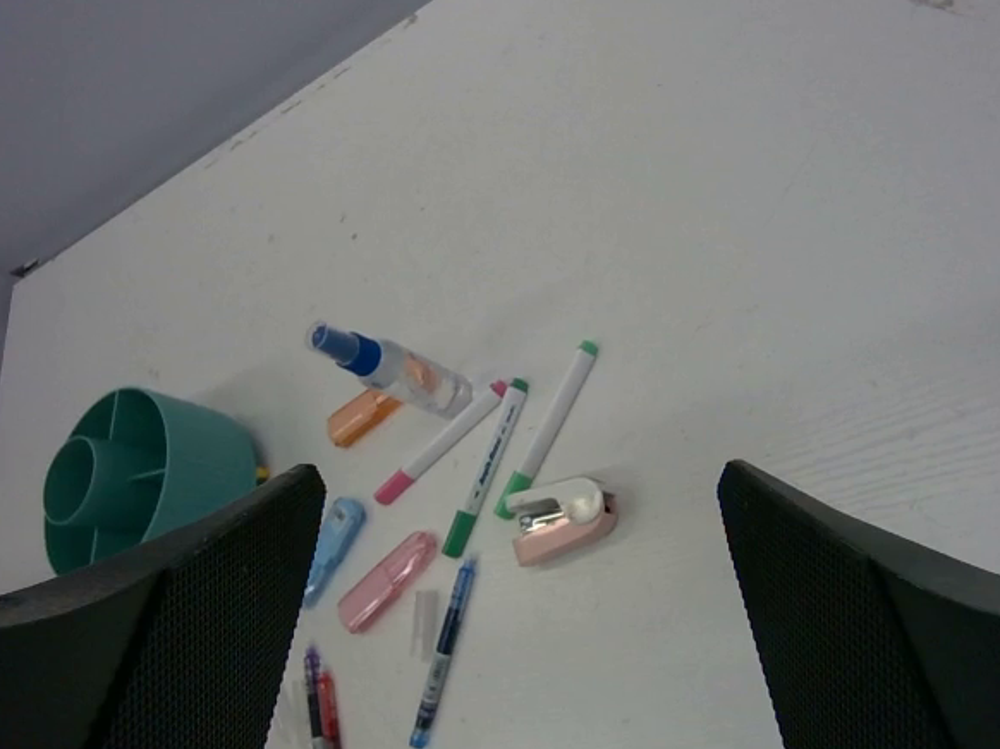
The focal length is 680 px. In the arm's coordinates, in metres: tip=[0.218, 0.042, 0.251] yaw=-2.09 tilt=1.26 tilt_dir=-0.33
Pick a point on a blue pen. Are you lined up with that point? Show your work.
Blue pen: pixel (439, 670)
Spot straight below the gripper: (759, 553)
Offset right in the image ≈ -0.197 m
Offset up in the image ≈ -0.063 m
Image right, in the arm's axes = (cos(yaw), sin(yaw)) = (cos(-2.09), sin(-2.09)) = (-0.496, -0.868)
Image up, in the arm's axes = (-sin(yaw), cos(yaw)) = (0.868, -0.496)
Move = offset right · image right + offset up · image up = -0.197 · (-0.496, -0.868) + (-0.063) · (0.868, -0.496) = (0.043, 0.202) m
New position = tip + move = (0.218, 0.042) + (0.043, 0.202) = (0.261, 0.244) m
Distance to move = √(0.043² + 0.202²) = 0.207 m
Lined up (within 0.02 m)? 0.207 ≥ 0.02, so no
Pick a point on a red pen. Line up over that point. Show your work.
Red pen: pixel (329, 708)
Spot straight below the gripper: (759, 553)
Offset right in the image ≈ -0.285 m
Offset up in the image ≈ -0.089 m
Image right, in the arm's axes = (cos(yaw), sin(yaw)) = (cos(-2.09), sin(-2.09)) = (-0.496, -0.868)
Image up, in the arm's axes = (-sin(yaw), cos(yaw)) = (0.868, -0.496)
Move = offset right · image right + offset up · image up = -0.285 · (-0.496, -0.868) + (-0.089) · (0.868, -0.496) = (0.064, 0.292) m
New position = tip + move = (0.218, 0.042) + (0.064, 0.292) = (0.282, 0.334) m
Distance to move = √(0.064² + 0.292²) = 0.299 m
Lined up before moving (within 0.02 m)? 0.299 ≥ 0.02, so no
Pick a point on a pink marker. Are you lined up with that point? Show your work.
Pink marker: pixel (485, 404)
Spot straight below the gripper: (759, 553)
Offset right in the image ≈ -0.164 m
Offset up in the image ≈ 0.103 m
Image right, in the arm's axes = (cos(yaw), sin(yaw)) = (cos(-2.09), sin(-2.09)) = (-0.496, -0.868)
Image up, in the arm's axes = (-sin(yaw), cos(yaw)) = (0.868, -0.496)
Move = offset right · image right + offset up · image up = -0.164 · (-0.496, -0.868) + 0.103 · (0.868, -0.496) = (0.171, 0.091) m
New position = tip + move = (0.218, 0.042) + (0.171, 0.091) = (0.389, 0.133) m
Distance to move = √(0.171² + 0.091²) = 0.194 m
Lined up (within 0.02 m)? 0.194 ≥ 0.02, so no
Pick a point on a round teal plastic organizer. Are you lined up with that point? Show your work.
Round teal plastic organizer: pixel (148, 461)
Spot straight below the gripper: (759, 553)
Offset right in the image ≈ -0.410 m
Offset up in the image ≈ 0.077 m
Image right, in the arm's axes = (cos(yaw), sin(yaw)) = (cos(-2.09), sin(-2.09)) = (-0.496, -0.868)
Image up, in the arm's axes = (-sin(yaw), cos(yaw)) = (0.868, -0.496)
Move = offset right · image right + offset up · image up = -0.410 · (-0.496, -0.868) + 0.077 · (0.868, -0.496) = (0.270, 0.318) m
New position = tip + move = (0.218, 0.042) + (0.270, 0.318) = (0.488, 0.360) m
Distance to move = √(0.270² + 0.318²) = 0.417 m
Lined up (within 0.02 m)? 0.417 ≥ 0.02, so no
